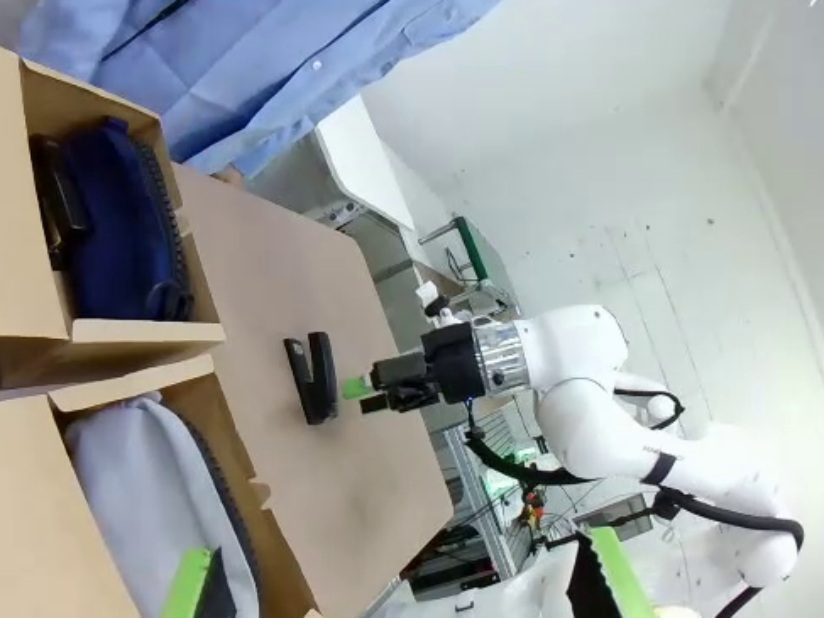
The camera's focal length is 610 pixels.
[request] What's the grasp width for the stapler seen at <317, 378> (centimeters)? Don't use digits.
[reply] six centimetres
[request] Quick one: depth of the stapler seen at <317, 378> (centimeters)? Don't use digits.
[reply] seventy-nine centimetres
